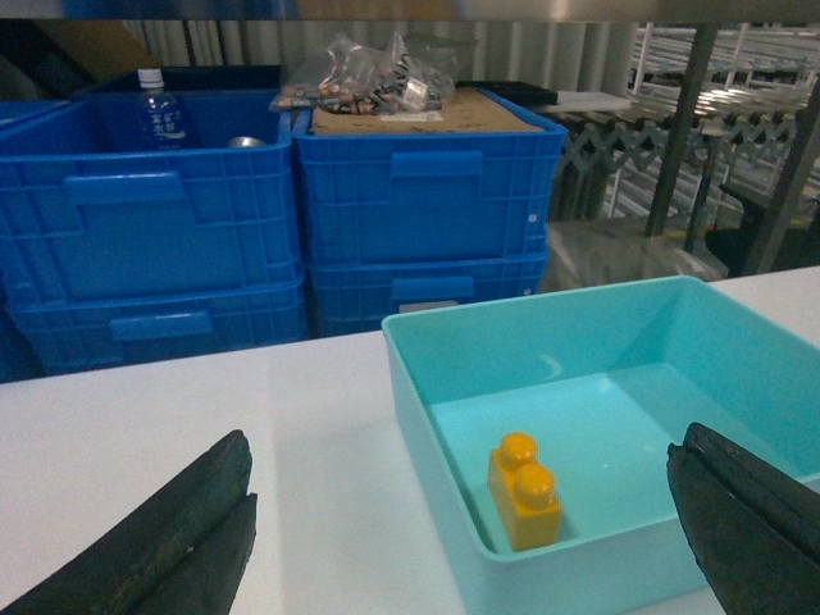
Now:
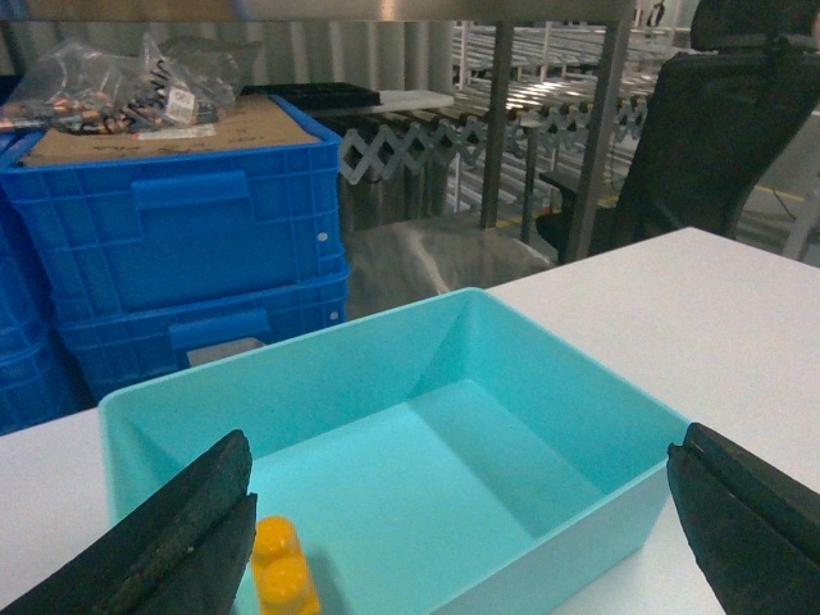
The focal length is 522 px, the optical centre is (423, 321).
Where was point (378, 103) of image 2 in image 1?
[554, 102]
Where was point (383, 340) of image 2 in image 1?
[599, 311]
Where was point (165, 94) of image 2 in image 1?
[405, 83]
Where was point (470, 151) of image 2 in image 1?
[643, 157]
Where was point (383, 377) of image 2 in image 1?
[591, 345]
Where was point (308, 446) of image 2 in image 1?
[518, 394]
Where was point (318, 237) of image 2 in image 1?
[528, 218]
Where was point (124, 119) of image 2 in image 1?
[370, 103]
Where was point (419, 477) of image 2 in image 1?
[621, 436]
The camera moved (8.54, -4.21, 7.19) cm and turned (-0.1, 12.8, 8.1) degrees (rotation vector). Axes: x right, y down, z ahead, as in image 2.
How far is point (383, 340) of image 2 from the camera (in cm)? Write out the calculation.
Match in image 1: (599, 311)
Lens distortion: small
With the camera's turn undone = (599, 311) rotated by (0.1, -12.8, -8.1) degrees = (474, 295)
Disparity in x = 474 - 383 = 91 px
Pixels from centre = 474 - 423 = 51 px
Depth = (focal length · move right - pixels from centre · move ahead) / disparity = (522 · 8.54 - 51 · 7.19) / 91 = (4457.88 - 366.69) / 91 = 4091.19 / 91 = 45.0 cm
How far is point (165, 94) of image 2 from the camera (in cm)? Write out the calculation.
Match in image 1: (405, 83)
Lens distortion: small
With the camera's turn undone = (405, 83) rotated by (0.1, -12.8, -8.1) degrees = (250, 86)
Disparity in x = 250 - 165 = 85 px
Pixels from centre = 250 - 423 = -173 px
Depth = (focal length · move right - pixels from centre · move ahead) / disparity = (522 · 8.54 - (-173) · 7.19) / 85 = (4457.88 - (-1243.87)) / 85 = 5701.75 / 85 = 67.1 cm
